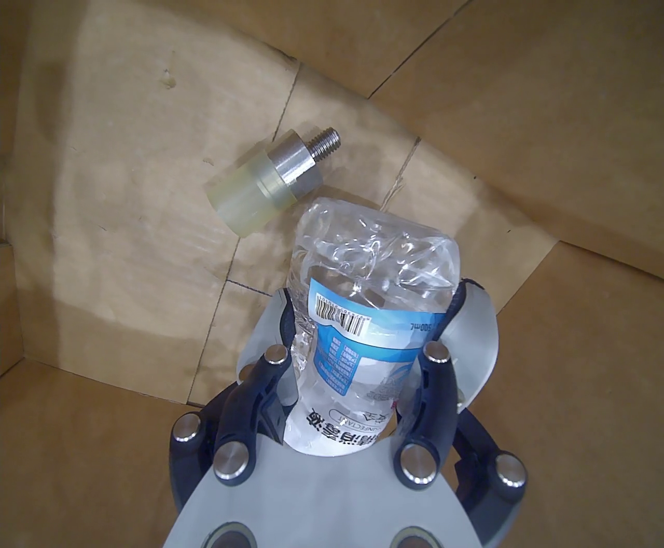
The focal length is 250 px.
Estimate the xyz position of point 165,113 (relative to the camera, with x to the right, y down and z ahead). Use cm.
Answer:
(-7.1, -7.1, 10.6)

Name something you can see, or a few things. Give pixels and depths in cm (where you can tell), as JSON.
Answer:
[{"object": "clear plastic water bottle", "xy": [371, 281]}, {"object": "box floor", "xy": [130, 234], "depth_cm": 12.9}]

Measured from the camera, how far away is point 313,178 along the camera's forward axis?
0.11 m

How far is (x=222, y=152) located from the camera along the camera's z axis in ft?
0.38

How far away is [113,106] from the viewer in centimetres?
10.2

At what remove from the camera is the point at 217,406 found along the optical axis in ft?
0.27

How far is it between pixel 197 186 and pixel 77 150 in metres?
0.06

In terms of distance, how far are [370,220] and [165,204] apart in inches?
4.05

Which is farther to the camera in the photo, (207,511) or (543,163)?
(543,163)

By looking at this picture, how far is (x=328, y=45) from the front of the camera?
2.94 inches

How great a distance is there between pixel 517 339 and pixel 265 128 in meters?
0.18

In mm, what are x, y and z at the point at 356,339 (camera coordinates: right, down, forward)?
(9, 22, 87)

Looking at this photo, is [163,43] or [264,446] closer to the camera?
[264,446]

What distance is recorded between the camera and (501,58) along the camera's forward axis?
0.150 ft

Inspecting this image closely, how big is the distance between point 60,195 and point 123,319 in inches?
2.99

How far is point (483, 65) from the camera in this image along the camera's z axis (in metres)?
0.05

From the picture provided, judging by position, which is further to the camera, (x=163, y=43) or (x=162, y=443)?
(x=162, y=443)

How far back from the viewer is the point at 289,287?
4.65 inches
